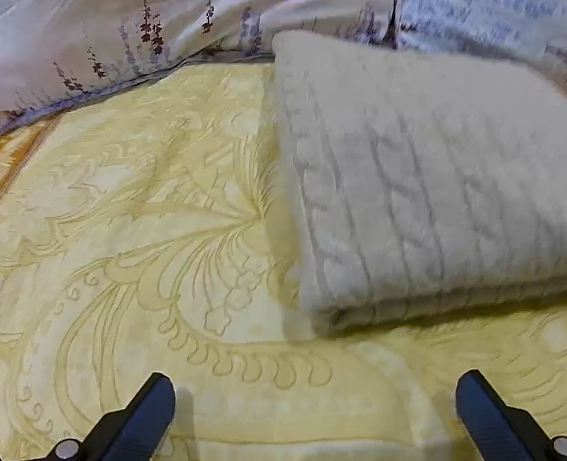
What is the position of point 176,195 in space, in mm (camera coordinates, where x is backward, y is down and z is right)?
(-185, -20, -60)

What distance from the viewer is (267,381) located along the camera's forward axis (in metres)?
0.115

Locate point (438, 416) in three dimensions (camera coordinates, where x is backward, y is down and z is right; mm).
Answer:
(-100, 65, 55)

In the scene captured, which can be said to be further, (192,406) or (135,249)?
(135,249)

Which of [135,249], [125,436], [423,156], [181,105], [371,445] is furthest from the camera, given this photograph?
[181,105]

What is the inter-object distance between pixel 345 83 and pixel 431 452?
15.9 centimetres

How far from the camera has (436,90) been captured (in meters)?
0.147

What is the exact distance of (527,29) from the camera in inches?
9.08

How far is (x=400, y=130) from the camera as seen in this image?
0.121m

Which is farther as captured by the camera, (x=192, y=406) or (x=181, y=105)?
(x=181, y=105)

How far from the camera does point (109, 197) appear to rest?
0.625ft

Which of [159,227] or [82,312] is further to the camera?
[159,227]

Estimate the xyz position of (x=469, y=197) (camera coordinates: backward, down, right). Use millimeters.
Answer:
(-109, -14, 65)

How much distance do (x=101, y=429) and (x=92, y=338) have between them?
69mm

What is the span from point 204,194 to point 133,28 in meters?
0.207

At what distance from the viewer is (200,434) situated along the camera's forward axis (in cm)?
10.2

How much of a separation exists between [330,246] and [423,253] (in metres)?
0.031

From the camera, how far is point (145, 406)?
8.5 centimetres

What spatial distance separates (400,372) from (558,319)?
0.088 metres

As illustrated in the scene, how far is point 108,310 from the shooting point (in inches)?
5.44

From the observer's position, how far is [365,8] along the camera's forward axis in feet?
0.883

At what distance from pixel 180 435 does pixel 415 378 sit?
0.089 m

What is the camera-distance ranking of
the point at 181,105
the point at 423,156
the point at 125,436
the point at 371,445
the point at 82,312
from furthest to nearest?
the point at 181,105 → the point at 82,312 → the point at 423,156 → the point at 371,445 → the point at 125,436
